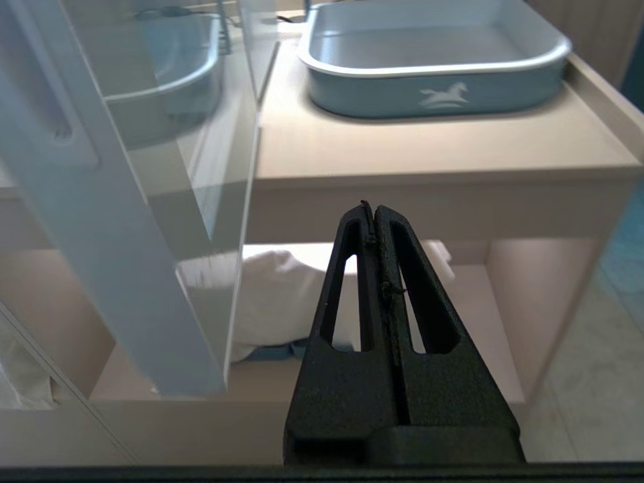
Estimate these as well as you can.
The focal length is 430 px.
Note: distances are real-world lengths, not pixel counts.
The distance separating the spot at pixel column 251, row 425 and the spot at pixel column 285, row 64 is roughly 68.0 cm.
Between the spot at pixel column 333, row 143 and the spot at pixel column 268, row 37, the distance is 29.0 cm.
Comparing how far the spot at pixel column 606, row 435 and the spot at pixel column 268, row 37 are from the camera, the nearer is the spot at pixel column 268, row 37.
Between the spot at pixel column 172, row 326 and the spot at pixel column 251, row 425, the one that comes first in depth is the spot at pixel column 172, row 326.
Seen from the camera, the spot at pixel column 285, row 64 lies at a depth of 69.0 cm.
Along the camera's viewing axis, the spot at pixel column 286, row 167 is 47.2 cm out.
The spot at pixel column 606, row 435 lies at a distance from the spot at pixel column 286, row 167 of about 113.9 cm.
